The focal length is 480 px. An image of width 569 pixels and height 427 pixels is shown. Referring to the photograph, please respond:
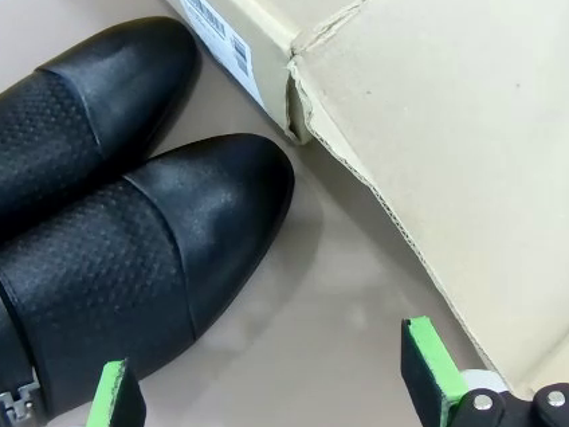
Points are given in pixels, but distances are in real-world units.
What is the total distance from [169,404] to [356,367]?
0.333 ft

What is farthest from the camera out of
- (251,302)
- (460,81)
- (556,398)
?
(251,302)

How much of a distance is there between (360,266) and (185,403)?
0.118 m

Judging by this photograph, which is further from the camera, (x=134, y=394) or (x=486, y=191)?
(x=486, y=191)

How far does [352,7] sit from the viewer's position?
0.455 feet

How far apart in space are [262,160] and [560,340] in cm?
19.3

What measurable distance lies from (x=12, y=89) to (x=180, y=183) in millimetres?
106

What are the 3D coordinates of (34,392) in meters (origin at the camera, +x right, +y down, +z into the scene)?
(-0.107, 0.078, 0.180)

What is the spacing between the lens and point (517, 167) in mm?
178

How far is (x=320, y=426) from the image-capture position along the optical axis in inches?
9.36

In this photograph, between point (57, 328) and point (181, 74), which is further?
point (181, 74)

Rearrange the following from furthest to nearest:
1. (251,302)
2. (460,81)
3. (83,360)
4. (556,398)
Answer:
(251,302)
(83,360)
(460,81)
(556,398)

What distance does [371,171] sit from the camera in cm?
15.4

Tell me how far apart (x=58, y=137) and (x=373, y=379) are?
0.650 feet

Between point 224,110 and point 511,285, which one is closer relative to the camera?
point 511,285

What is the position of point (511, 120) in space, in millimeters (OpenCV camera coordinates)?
(87, -35, 169)

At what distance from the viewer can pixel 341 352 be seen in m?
0.242

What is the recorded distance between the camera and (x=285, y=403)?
24.0 cm

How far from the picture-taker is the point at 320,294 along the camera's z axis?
0.805 feet

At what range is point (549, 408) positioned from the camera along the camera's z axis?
0.083m

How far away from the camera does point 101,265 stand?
201 mm

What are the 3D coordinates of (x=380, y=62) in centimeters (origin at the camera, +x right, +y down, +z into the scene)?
(3.0, -4.7, 14.5)

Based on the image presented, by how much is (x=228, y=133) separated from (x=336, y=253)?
8.5cm
